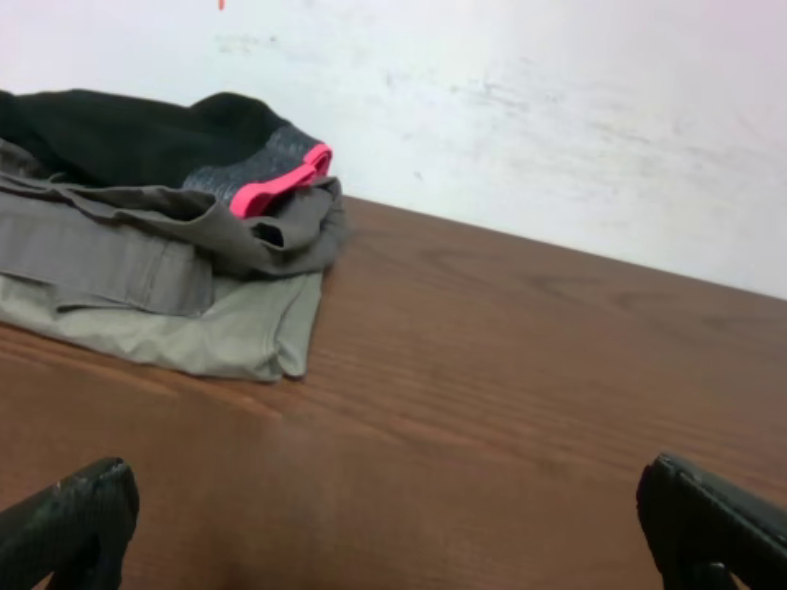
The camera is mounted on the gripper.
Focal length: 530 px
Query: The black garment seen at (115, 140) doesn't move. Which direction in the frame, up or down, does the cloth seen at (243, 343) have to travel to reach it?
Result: up
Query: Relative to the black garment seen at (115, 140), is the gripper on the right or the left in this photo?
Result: right
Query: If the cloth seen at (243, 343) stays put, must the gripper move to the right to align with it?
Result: No.
